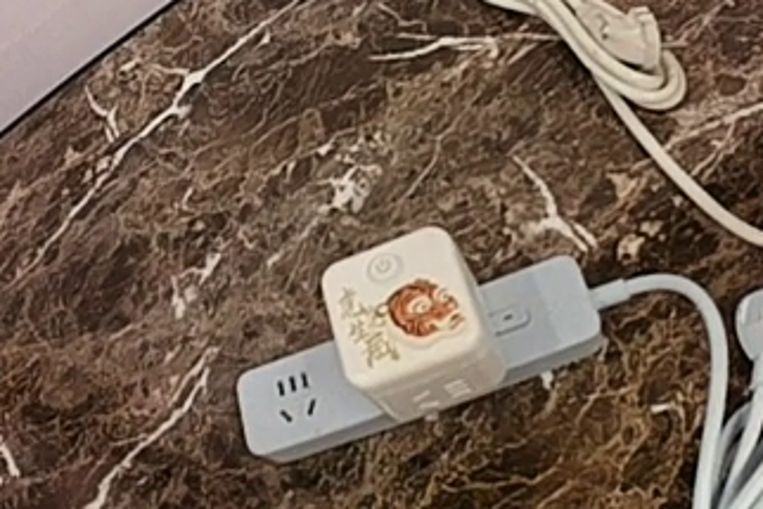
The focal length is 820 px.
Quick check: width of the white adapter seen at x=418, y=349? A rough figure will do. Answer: around 2 inches
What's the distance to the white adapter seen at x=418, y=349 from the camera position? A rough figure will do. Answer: around 12 inches
